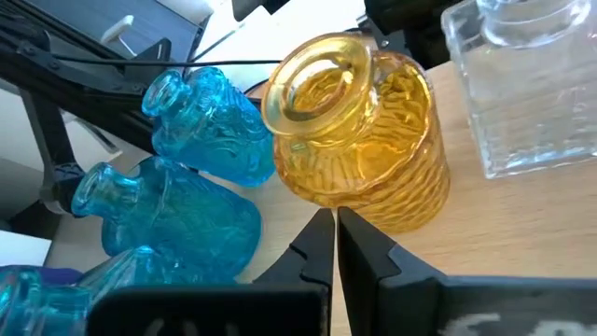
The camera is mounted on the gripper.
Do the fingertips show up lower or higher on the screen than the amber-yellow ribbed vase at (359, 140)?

Lower.

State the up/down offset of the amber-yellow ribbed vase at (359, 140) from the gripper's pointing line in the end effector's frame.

0.9 in up.

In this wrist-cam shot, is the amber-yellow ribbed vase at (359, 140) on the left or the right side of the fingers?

Right.

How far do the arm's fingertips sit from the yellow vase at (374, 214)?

1.5 in.

